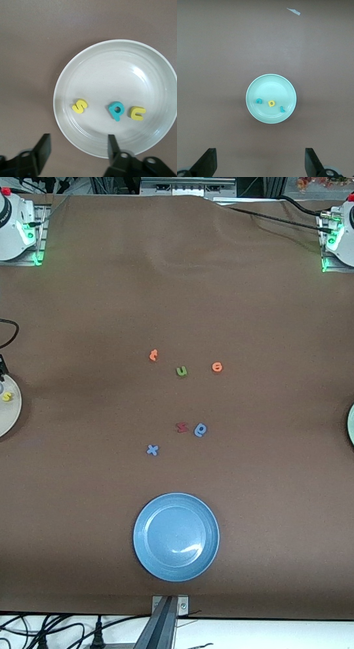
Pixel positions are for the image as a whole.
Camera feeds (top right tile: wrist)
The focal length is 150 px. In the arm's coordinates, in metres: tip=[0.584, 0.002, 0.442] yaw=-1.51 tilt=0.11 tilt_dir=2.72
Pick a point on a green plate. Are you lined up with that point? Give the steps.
Green plate: at (272, 85)
Going straight down, the gripper lands at: (273, 89)
Error right in the picture ≈ -0.006 m
Error up in the picture ≈ 0.019 m
Picture right, in the arm's axes = (cos(yaw), sin(yaw)) = (cos(-1.51), sin(-1.51)) = (0.061, -0.998)
Picture up, in the arm's axes = (-sin(yaw), cos(yaw)) = (0.998, 0.061)
Move = error right · picture right + error up · picture up = -0.006 · (0.061, -0.998) + 0.019 · (0.998, 0.061) = (0.019, 0.007) m
New position = tip + move = (0.584, 0.002) + (0.019, 0.007) = (0.603, 0.009) m
Distance to move = √(0.019² + 0.007²) = 0.02025 m
Lined up (within 0.02 m)? 0.02025 ≥ 0.02, so no
